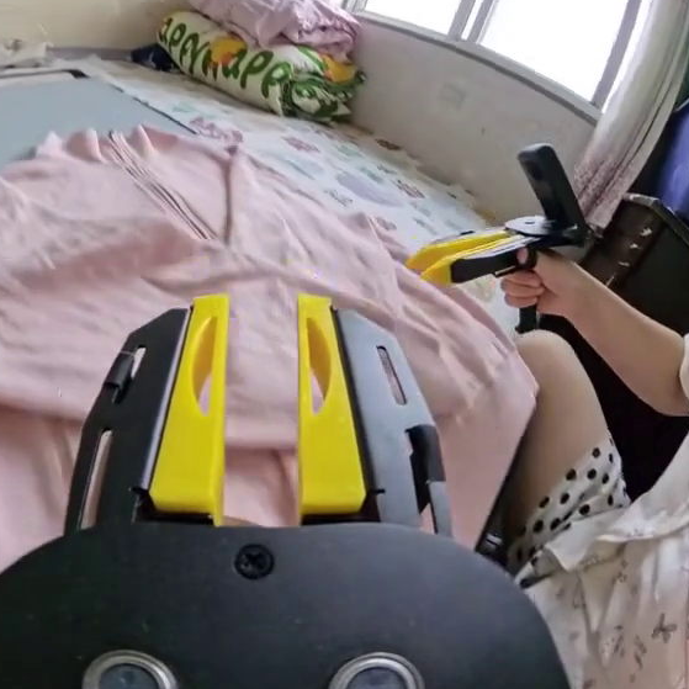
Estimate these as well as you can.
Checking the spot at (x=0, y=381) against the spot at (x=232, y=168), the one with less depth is the spot at (x=0, y=381).
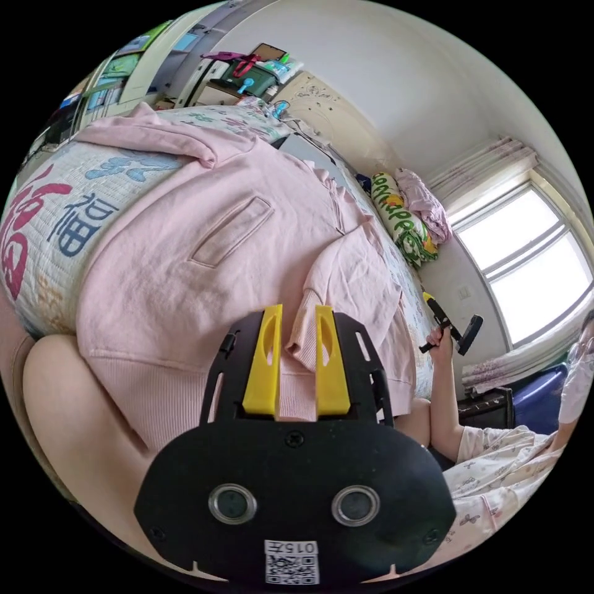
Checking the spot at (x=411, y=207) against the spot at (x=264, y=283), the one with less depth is the spot at (x=264, y=283).
